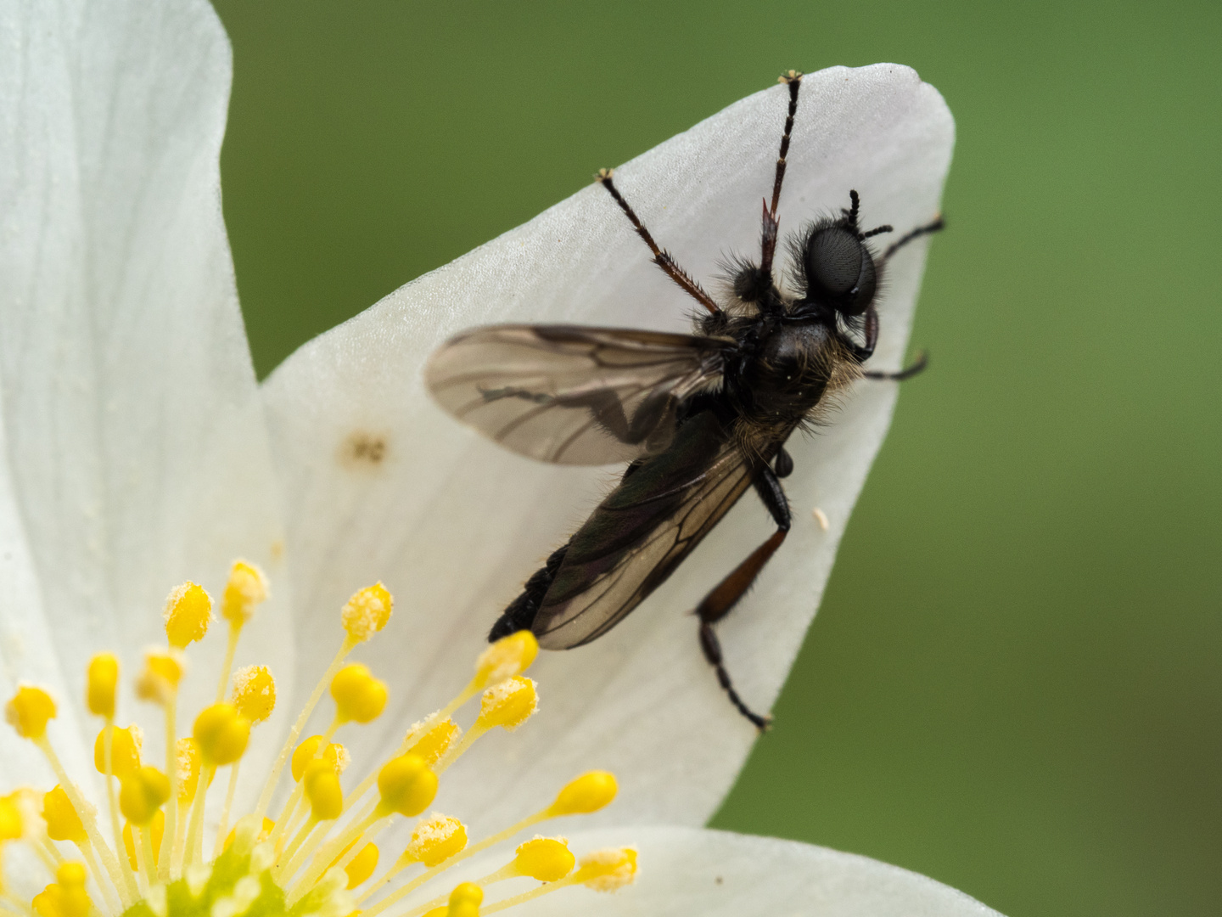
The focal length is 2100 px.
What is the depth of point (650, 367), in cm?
2.8
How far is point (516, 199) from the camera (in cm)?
3.6
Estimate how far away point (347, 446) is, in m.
0.029
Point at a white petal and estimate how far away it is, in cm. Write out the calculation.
Pixel: (521, 505)
Opposite edges: (361, 750), (850, 71)
Apparent size = √((850 − 361)² + (750 − 71)²) = 837 px
Physical size ≈ 1.2 cm
Distance from the camera = focal length × physical size / apparent size = 2100 × 1.2 / 837 = 3.0 cm
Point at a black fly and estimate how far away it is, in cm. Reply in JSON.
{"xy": [675, 413], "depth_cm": 3.0}
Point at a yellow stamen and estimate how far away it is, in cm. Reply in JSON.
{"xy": [355, 632], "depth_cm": 2.8}
